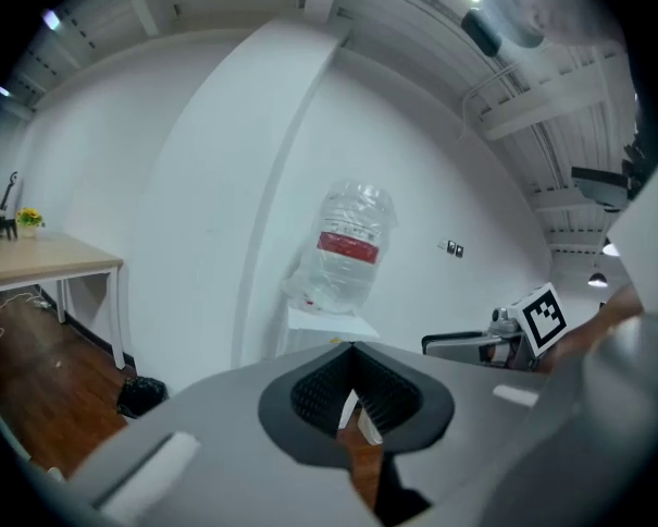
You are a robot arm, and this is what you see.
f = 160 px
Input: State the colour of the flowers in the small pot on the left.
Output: Yellow
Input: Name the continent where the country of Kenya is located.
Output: Africa
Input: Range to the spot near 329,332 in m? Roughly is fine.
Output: 0.45 metres
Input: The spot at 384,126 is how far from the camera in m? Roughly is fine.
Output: 0.93 metres
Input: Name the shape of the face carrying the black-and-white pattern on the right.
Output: Square
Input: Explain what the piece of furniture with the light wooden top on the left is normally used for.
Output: It is a table, used for placing things on or working at.
